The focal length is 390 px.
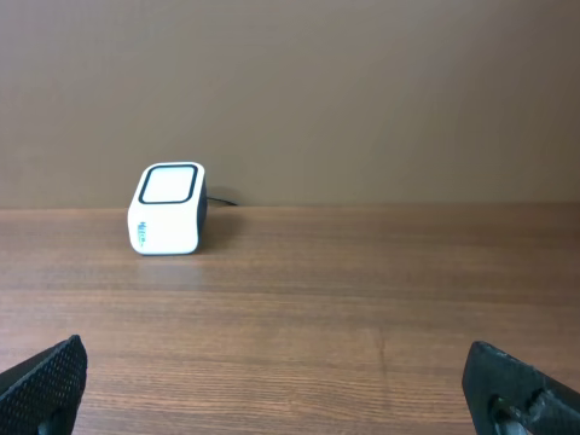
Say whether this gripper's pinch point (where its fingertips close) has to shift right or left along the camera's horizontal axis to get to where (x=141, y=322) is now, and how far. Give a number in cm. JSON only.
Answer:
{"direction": "left", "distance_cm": 14.5}

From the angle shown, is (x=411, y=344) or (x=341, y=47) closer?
(x=411, y=344)

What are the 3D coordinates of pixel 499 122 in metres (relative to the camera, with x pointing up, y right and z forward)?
(0.135, 0.297, 0.565)

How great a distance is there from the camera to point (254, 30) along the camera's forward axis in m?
0.523

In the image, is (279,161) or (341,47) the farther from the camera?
(279,161)

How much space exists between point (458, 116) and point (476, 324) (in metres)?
0.315

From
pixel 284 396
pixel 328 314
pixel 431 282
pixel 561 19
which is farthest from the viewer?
pixel 561 19

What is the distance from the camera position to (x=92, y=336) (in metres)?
0.369

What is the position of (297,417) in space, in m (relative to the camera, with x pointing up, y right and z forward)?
(-0.147, 0.006, 0.288)

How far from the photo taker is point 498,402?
83 millimetres

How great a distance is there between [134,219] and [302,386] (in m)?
0.299

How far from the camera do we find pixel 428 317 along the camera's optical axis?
0.385m

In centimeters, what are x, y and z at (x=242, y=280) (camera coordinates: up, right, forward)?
(-7.2, -5.5, 44.7)

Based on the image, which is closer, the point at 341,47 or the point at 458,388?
the point at 458,388

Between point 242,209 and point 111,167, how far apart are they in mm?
222

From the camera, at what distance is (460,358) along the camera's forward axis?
0.337m

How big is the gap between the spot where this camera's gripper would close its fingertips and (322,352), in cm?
26.7

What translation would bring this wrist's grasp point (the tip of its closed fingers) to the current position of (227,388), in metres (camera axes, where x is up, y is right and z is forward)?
(-0.103, -0.046, 0.217)

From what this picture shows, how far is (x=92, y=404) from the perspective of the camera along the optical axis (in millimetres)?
299

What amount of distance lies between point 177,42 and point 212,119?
0.113m

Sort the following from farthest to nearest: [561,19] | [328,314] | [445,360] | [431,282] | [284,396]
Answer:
[561,19], [431,282], [328,314], [445,360], [284,396]

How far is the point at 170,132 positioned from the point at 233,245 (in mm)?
211

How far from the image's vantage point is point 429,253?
492mm

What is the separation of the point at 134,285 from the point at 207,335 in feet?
0.428

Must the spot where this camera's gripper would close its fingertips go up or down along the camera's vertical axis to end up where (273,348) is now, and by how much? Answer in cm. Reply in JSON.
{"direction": "down", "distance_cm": 8.3}

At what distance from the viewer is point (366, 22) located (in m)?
0.514

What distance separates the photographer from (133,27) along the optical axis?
526mm
